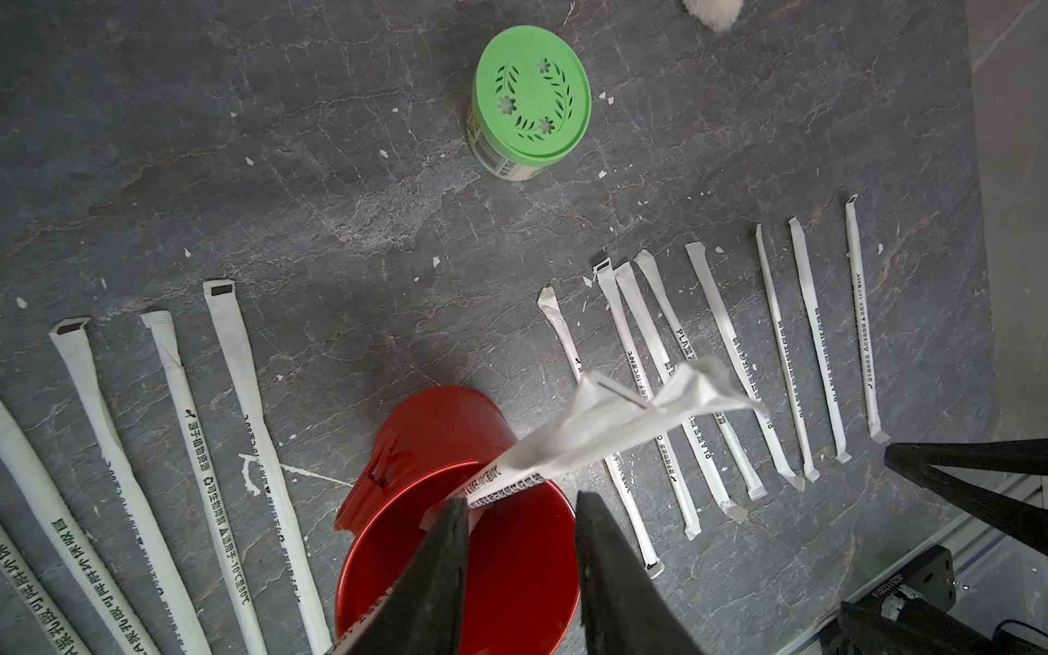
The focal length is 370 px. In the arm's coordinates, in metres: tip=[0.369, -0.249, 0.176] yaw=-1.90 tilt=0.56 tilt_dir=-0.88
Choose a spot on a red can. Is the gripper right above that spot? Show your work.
Red can: pixel (445, 433)
Going straight down, the gripper lands at: (457, 409)
Error right in the image: about -0.010 m
Error up in the image: about -0.001 m
Image right, in the arm's axes = (cos(yaw), sin(yaw)) = (cos(-1.90), sin(-1.90)) = (-0.323, -0.946)
Image up, in the arm's axes = (-sin(yaw), cos(yaw)) = (0.946, -0.323)
Move = error right * image right + error up * image up = -0.010 * (-0.323, -0.946) + (-0.001) * (0.946, -0.323) = (0.002, 0.010) m
New position = tip + move = (0.369, -0.249) + (0.002, 0.010) = (0.371, -0.239) m
Length of the move = sqrt(0.002^2 + 0.010^2) = 0.010 m
Lined up (within 0.02 m)? 0.010 < 0.02, so yes
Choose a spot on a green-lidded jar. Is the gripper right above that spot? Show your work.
Green-lidded jar: pixel (529, 107)
Going straight down, the gripper lands at: (457, 409)
Error right in the image: about 0.038 m
Error up in the image: about 0.157 m
Image right, in the arm's axes = (cos(yaw), sin(yaw)) = (cos(-1.90), sin(-1.90)) = (-0.323, -0.946)
Image up, in the arm's axes = (-sin(yaw), cos(yaw)) = (0.946, -0.323)
Move = error right * image right + error up * image up = 0.038 * (-0.323, -0.946) + 0.157 * (0.946, -0.323) = (0.136, -0.087) m
New position = tip + move = (0.369, -0.249) + (0.136, -0.087) = (0.505, -0.336) m
Length of the move = sqrt(0.136^2 + (-0.087)^2) = 0.161 m
Lined up (within 0.02 m)? 0.161 >= 0.02, so no
